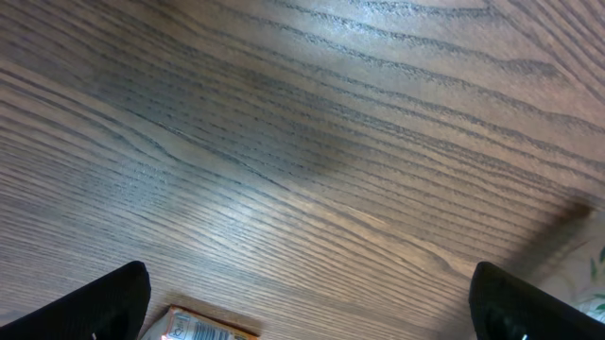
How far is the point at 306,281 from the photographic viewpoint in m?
0.21

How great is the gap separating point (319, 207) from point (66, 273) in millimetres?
157

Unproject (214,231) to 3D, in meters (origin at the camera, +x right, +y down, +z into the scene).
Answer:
(-0.053, 0.036, 0.180)

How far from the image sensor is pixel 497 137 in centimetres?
17.0

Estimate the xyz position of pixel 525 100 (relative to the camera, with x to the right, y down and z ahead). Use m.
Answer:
(0.117, -0.037, 0.161)

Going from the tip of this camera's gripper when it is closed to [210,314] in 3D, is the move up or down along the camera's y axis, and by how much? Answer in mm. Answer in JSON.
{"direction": "down", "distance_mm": 68}

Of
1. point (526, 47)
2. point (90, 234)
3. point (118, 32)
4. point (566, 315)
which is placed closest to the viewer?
point (566, 315)

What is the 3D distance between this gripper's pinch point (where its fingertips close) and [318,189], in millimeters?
82

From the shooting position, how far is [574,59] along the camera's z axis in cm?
15.2

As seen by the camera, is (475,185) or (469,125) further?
(475,185)

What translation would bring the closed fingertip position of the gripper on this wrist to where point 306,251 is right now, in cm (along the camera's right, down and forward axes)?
(0.3, 1.8, 10.1)

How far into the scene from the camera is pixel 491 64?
0.489ft

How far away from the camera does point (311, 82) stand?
14.4 cm

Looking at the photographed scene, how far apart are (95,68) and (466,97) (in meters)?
0.17

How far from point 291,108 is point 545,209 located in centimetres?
18.3

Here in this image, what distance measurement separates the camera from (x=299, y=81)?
0.14 meters

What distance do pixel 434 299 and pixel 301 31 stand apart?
0.22 metres

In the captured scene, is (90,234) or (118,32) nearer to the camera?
(118,32)

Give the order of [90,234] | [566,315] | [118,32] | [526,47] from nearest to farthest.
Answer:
[566,315] → [118,32] → [526,47] → [90,234]

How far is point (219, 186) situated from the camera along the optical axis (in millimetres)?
166

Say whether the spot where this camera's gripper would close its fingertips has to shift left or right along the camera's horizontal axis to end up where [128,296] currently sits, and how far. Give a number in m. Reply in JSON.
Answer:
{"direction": "left", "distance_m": 0.048}

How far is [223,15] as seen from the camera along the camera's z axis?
4.97 inches

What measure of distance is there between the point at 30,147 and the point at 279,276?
0.498ft

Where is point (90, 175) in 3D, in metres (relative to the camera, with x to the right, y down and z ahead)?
(-0.109, 0.002, 0.154)

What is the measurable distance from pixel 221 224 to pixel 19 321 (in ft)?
0.38

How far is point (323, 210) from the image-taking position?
0.594 feet

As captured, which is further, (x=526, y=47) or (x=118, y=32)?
(x=526, y=47)
